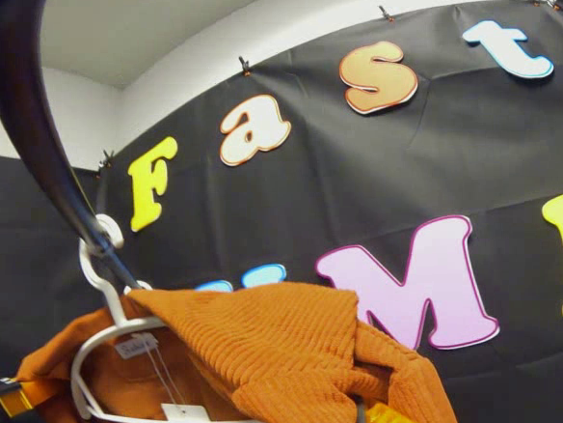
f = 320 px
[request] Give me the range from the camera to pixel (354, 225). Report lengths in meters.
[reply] The depth is 0.64 meters.
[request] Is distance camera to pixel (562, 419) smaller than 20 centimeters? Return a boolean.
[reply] false
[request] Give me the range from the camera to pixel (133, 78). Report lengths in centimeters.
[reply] The camera is 210 centimeters from pixel (133, 78).
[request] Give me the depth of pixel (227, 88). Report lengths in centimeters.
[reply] Roughly 98 centimeters.
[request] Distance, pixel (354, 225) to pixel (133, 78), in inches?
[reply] Straight line: 95 inches.
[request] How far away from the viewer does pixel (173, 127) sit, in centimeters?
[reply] 105 centimeters or so.
